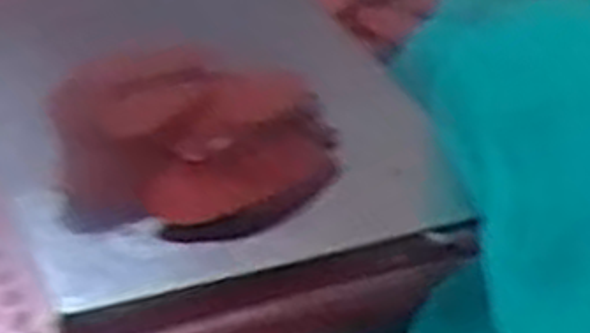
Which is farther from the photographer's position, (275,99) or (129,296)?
(275,99)

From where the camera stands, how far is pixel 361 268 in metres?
0.701

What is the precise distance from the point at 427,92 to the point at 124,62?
0.586 ft

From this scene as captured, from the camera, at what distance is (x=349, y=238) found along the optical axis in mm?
677

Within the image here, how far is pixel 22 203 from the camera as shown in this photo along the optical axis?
0.711m

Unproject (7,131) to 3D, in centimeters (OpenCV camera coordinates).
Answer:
(-16.2, -2.0, 77.6)

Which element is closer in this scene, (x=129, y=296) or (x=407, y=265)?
(x=129, y=296)

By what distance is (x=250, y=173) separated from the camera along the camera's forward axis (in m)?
0.705

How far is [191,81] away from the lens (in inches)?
30.16

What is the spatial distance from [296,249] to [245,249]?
26 millimetres

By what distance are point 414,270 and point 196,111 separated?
144mm

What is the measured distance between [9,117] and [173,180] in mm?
131

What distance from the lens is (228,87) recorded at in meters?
0.738

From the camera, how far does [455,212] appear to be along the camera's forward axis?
704mm

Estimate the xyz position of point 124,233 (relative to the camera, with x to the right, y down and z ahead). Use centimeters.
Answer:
(-8.4, 3.3, 66.6)

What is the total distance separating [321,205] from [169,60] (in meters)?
0.154

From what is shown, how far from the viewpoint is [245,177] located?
0.705 metres

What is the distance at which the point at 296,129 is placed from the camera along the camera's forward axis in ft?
2.343

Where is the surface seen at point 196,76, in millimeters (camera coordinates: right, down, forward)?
(-55, -51, 764)

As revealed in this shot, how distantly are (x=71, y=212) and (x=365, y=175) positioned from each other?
0.159 m
